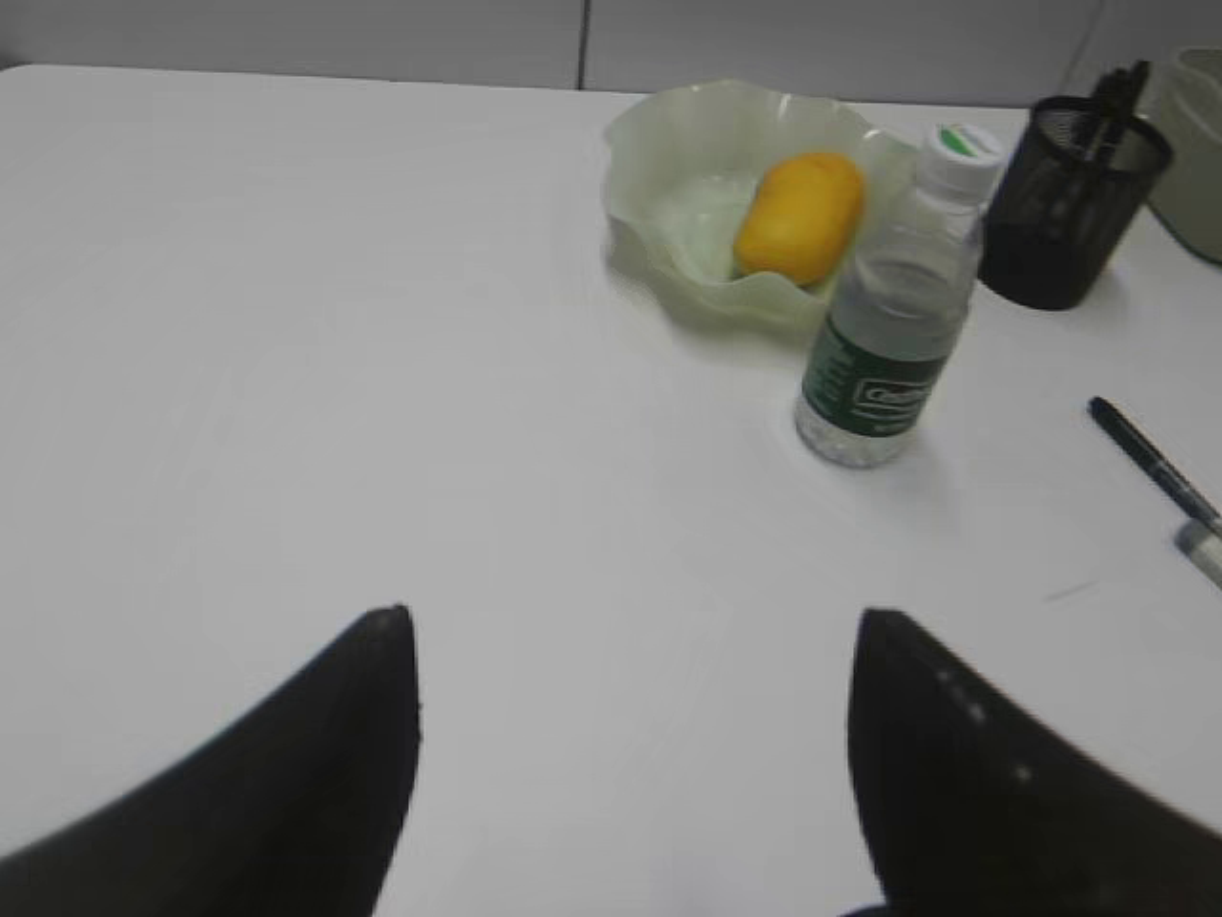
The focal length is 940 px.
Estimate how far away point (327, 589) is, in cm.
39.5
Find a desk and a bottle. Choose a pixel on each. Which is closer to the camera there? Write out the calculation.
Desk: at (380, 383), depth ≈ 47.8 cm
Bottle: at (892, 316), depth ≈ 41.1 cm
Depths: 41.1 < 47.8
Answer: bottle
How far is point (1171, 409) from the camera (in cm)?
53.9
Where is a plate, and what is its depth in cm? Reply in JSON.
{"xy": [671, 182], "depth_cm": 61.1}
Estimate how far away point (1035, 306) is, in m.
0.587
